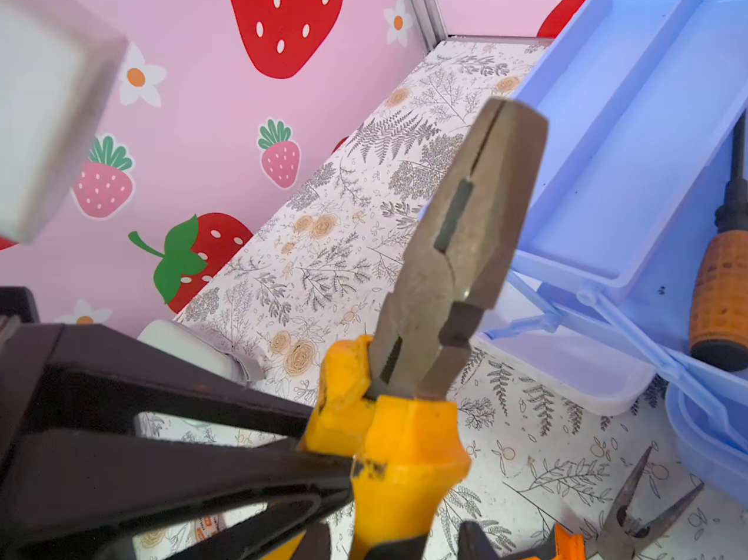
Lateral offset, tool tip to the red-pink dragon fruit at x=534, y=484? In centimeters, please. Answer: I don't see the red-pink dragon fruit anywhere in the frame.
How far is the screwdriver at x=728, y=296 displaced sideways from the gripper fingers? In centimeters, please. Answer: Approximately 15 cm right.
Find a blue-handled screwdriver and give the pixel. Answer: No blue-handled screwdriver in view, so I can't say.
